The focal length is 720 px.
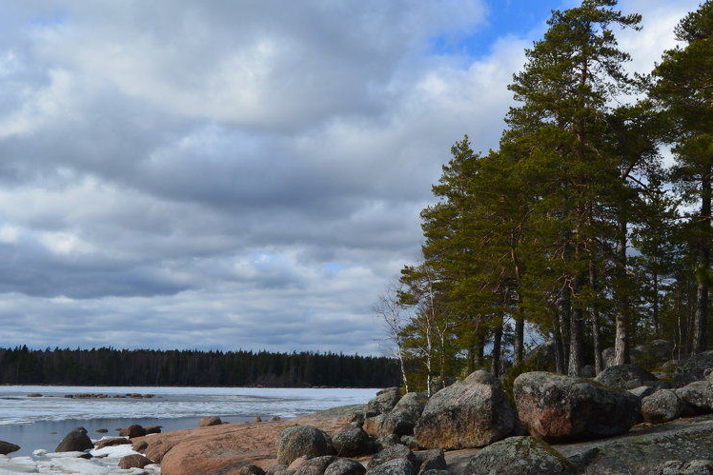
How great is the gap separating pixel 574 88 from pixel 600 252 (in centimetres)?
615

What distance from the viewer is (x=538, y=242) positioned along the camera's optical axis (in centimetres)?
2650

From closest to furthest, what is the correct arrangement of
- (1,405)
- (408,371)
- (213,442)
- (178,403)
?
(213,442) < (408,371) < (1,405) < (178,403)

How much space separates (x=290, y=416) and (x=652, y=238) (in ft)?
79.9

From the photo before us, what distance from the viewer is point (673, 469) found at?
8.75 meters

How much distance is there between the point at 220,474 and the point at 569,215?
14.5 metres

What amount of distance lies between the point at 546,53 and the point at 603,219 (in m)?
6.85

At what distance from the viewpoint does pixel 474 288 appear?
3087 centimetres

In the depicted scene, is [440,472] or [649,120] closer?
[440,472]

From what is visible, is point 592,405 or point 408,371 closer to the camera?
point 592,405

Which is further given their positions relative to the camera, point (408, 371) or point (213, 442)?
point (408, 371)

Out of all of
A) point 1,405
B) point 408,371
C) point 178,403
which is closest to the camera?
point 408,371

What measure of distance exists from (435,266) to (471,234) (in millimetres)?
6738

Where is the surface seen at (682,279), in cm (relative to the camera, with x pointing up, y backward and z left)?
(-195, -3322, -1474)

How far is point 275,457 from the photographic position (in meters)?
19.3

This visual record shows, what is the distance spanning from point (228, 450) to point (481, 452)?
12.0 meters

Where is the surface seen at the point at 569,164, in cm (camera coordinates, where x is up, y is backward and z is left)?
(235, -2401, -692)

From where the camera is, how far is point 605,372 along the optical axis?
2106 centimetres

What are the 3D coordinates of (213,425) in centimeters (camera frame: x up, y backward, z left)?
(-752, -2807, 568)

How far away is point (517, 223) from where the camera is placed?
30021 mm

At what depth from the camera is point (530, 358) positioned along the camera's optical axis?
31487mm

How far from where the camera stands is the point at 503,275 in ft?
101

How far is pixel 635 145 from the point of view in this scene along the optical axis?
81.3 feet
